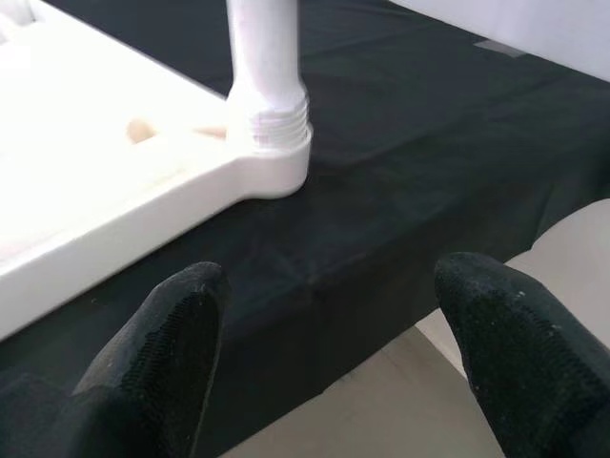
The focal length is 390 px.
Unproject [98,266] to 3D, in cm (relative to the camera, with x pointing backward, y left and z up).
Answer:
(-22.0, 12.0, -2.2)

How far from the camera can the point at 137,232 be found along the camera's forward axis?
22.8 centimetres

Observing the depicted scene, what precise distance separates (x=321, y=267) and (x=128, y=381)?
181 mm

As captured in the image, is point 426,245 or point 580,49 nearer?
point 426,245

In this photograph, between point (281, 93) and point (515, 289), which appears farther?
point (281, 93)

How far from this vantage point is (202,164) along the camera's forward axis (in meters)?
0.246

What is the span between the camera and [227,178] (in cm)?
25.3

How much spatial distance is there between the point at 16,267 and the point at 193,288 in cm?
16.0

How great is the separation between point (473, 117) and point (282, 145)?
0.203 m

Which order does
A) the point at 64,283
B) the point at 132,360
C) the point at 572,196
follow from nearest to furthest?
the point at 132,360
the point at 64,283
the point at 572,196

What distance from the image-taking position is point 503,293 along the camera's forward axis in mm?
75

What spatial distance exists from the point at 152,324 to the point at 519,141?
1.145ft

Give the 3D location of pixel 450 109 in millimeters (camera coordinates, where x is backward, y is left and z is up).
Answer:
(-363, -133, 112)

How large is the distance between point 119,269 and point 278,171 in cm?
11.7

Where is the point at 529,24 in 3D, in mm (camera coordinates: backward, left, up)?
(-443, -254, 235)

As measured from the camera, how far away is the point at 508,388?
72 millimetres

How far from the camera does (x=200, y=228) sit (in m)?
0.261

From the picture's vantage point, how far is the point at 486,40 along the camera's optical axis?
19.04 inches

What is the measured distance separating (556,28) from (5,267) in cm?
53.6

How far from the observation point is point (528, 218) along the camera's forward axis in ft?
1.106

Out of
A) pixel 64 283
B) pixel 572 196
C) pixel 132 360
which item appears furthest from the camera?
pixel 572 196

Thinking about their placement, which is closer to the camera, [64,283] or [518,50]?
[64,283]

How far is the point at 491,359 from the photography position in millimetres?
76
